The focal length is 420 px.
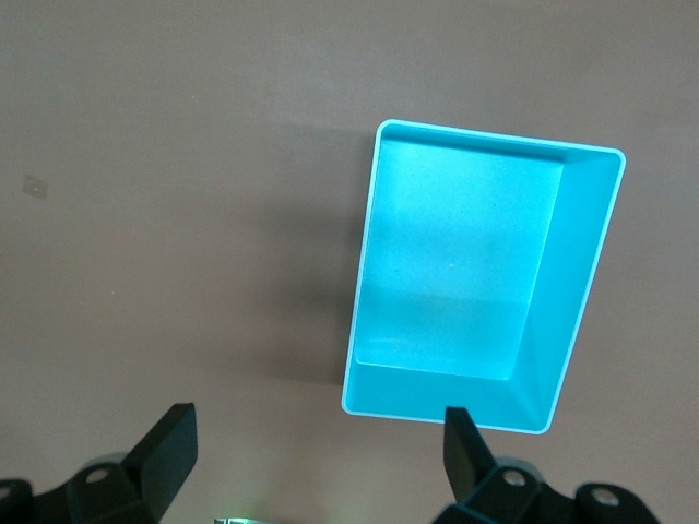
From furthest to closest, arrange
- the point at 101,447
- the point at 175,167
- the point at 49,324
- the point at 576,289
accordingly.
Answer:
1. the point at 101,447
2. the point at 49,324
3. the point at 175,167
4. the point at 576,289

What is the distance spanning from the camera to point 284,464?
62.1 centimetres

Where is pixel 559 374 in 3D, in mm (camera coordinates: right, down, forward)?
(234, 125, 473)

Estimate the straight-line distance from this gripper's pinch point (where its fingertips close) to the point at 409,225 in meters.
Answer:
0.388

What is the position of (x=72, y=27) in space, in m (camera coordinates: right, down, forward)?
(-0.316, -0.267, 0.473)

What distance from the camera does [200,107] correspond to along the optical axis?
0.494 metres

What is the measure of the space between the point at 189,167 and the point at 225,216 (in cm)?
7.2

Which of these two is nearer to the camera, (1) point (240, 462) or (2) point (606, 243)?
(2) point (606, 243)

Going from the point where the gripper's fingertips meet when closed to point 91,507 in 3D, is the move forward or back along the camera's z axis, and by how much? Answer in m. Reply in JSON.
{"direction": "back", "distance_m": 0.068}

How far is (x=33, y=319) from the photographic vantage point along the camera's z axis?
0.565 metres

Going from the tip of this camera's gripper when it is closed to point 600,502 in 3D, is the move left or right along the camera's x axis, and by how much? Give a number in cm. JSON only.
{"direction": "right", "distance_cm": 6.6}

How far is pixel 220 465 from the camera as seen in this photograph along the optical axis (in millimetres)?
623

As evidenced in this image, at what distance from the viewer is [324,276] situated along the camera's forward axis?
54.6cm

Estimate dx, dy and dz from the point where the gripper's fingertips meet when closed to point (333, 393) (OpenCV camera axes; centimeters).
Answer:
(-1.5, 12.2, 42.6)

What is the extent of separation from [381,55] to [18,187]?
0.472m

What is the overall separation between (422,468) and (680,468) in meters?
0.381

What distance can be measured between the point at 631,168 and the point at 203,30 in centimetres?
52.8

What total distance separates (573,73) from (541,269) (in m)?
0.232

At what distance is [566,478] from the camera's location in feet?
2.047

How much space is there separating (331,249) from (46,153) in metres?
0.365

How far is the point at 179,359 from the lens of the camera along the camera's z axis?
1.899 feet

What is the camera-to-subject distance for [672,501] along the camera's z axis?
0.632 m

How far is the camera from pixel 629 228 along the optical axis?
526 mm

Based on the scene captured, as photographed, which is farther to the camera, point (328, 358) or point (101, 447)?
point (101, 447)

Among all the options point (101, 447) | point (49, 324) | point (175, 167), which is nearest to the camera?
point (175, 167)

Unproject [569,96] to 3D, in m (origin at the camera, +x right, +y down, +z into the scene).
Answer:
(0.252, -0.194, 0.486)
